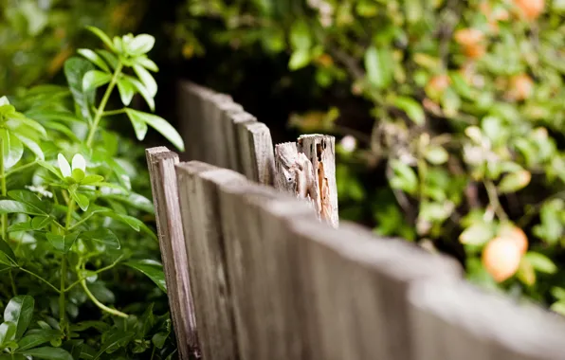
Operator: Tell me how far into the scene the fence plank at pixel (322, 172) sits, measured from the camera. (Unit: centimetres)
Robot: 91.1 cm.
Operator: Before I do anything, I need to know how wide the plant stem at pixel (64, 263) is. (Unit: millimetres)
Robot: 5 mm.
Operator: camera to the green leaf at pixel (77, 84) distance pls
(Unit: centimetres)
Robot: 111.6 cm.
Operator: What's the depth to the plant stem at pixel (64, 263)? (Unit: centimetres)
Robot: 95.5 cm.
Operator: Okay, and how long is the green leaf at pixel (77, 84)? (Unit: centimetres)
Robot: 8.0 cm.
